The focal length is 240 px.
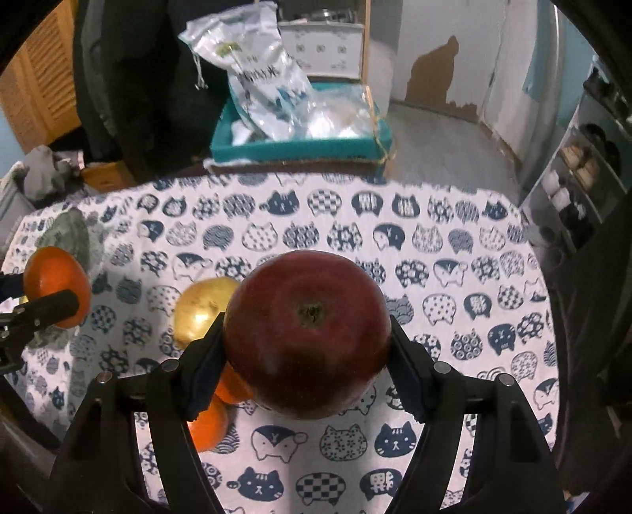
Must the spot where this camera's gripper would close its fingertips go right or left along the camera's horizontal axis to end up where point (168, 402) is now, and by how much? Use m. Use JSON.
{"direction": "left", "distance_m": 0.043}

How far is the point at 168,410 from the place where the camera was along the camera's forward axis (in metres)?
0.05

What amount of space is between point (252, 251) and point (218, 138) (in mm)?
303

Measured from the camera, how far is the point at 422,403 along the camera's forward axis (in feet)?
0.20

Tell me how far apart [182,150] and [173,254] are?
1.943 ft

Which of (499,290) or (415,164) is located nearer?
(499,290)

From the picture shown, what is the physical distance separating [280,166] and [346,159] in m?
0.13

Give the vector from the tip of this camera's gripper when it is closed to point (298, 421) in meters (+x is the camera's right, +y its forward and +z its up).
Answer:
(-0.007, 0.051, -0.110)

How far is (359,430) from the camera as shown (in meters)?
0.17

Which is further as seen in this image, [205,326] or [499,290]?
[499,290]

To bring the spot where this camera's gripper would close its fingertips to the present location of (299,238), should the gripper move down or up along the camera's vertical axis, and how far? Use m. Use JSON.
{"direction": "up", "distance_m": 0.057}

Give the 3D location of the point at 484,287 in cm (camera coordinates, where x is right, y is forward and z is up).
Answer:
(21.4, 23.2, -3.7)

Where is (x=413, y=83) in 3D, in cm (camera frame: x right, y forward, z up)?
(66.4, 111.7, 105.9)

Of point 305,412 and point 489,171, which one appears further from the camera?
point 489,171

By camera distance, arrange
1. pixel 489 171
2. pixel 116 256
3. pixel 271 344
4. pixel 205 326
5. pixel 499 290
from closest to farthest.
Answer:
1. pixel 271 344
2. pixel 205 326
3. pixel 499 290
4. pixel 116 256
5. pixel 489 171

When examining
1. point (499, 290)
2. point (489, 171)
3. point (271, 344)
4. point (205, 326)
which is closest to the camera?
point (271, 344)

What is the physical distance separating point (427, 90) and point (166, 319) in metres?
1.70

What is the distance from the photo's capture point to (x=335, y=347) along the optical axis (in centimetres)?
7.9

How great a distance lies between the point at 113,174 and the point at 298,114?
2.490 ft

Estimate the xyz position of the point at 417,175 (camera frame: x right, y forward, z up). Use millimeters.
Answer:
(461, 895, 330)

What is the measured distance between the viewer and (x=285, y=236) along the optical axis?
0.28 meters

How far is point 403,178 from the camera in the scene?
885mm

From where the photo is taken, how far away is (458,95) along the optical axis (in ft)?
3.60

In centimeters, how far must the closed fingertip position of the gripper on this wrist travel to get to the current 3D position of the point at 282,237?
16.4

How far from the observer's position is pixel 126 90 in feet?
1.10

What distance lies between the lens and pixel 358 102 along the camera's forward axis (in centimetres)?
37.8

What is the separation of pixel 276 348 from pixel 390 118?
4.687 feet
